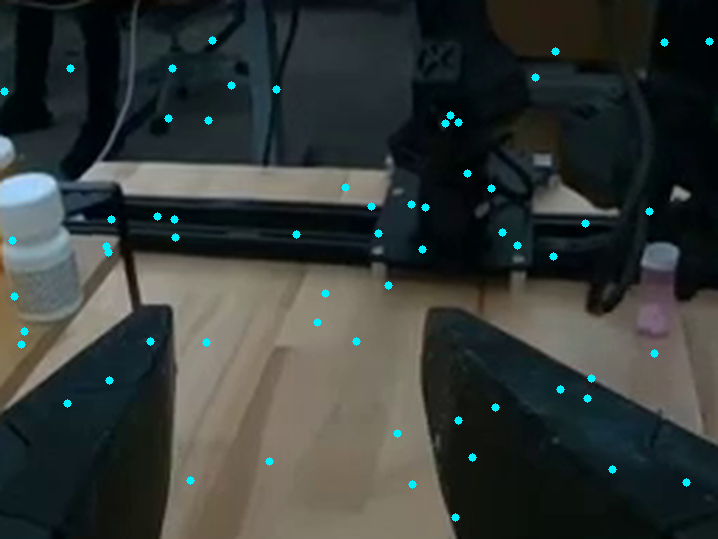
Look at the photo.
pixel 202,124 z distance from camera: 325.4 centimetres
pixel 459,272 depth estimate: 74.7 centimetres
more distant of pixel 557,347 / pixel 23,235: pixel 557,347
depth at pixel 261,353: 66.9 centimetres
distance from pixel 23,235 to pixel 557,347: 39.3 centimetres
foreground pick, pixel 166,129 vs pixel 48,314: pixel 48,314
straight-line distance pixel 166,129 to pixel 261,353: 272.0 centimetres
